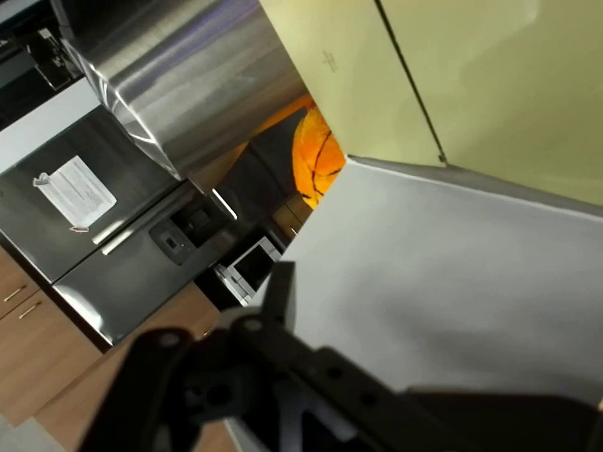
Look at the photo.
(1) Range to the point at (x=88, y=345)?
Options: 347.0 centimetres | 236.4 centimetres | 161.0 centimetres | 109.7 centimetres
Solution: 236.4 centimetres
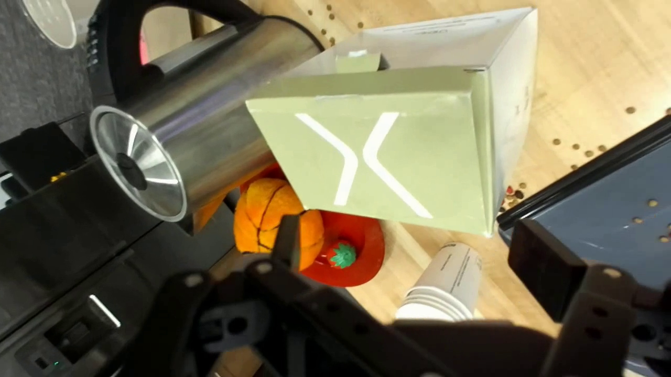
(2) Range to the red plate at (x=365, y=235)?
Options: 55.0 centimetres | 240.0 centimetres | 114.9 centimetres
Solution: 55.0 centimetres
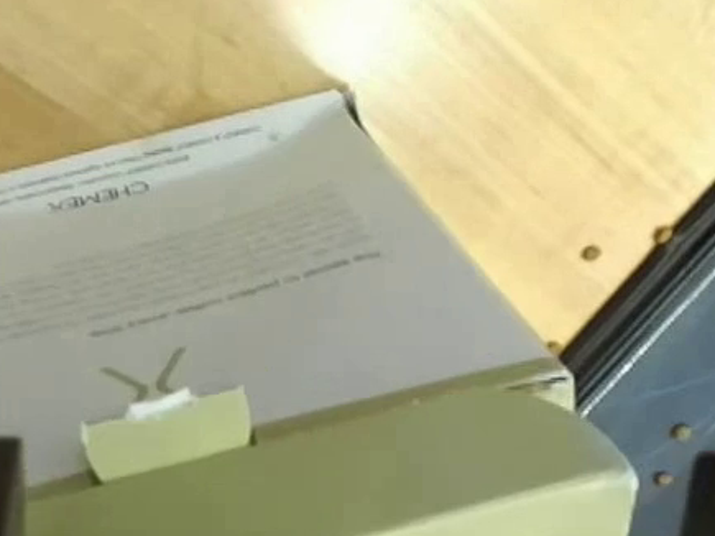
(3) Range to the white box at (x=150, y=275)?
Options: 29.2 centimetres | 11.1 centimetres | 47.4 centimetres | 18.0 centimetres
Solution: 29.2 centimetres
